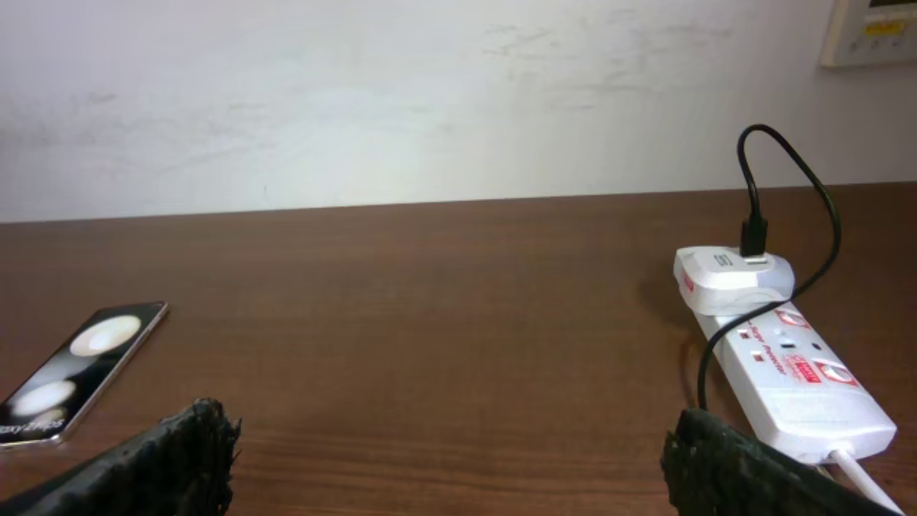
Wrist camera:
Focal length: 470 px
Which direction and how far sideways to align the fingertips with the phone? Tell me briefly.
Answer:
30.9 centimeters to the left.
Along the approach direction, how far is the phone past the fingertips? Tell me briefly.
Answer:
About 20.0 centimeters, forward only.
